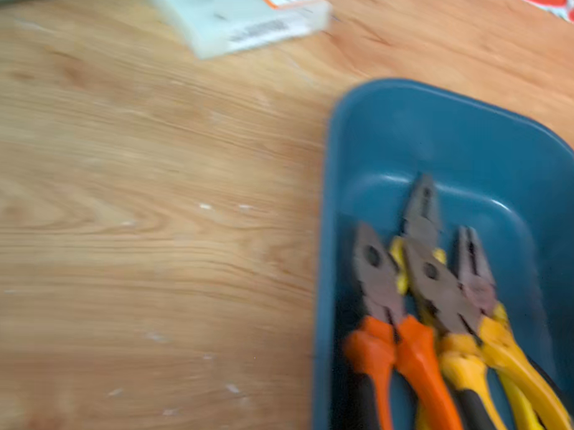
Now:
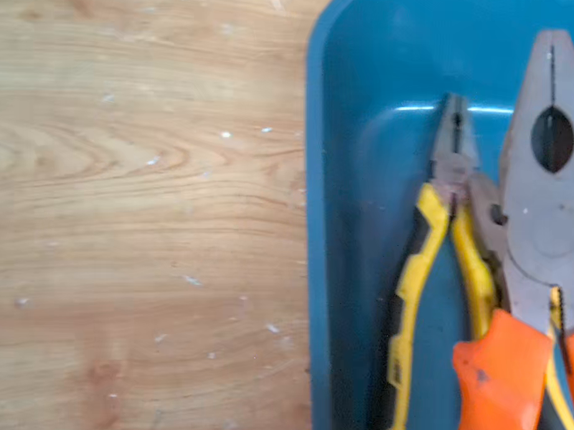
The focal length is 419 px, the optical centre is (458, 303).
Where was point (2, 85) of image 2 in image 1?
out of view
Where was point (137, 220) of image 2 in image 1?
[106, 276]
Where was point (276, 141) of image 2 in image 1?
[252, 217]
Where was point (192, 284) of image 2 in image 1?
[156, 341]
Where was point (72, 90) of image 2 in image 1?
[54, 148]
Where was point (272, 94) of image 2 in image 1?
[252, 177]
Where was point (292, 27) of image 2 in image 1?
[275, 123]
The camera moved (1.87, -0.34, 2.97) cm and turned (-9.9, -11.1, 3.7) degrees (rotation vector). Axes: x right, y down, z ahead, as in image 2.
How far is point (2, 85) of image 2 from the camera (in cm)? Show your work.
Match in image 1: out of view, so can't triangulate
Estimated depth ≈ 18.6 cm
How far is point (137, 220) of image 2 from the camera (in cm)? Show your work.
Match in image 1: (106, 276)
Lens distortion: small
Corrected for the turn = (106, 276) rotated by (9.9, 11.1, -3.7) degrees = (218, 228)
Disparity in x = 218 - 137 = 81 px
Pixels from centre = 218 - 458 = -240 px
Depth = (focal length · move right - pixels from centre · move ahead) / disparity = (419 · 1.87 - (-240) · 2.97) / 81 = (783.53 - (-712.8)) / 81 = 1496.33 / 81 = 18.5 cm
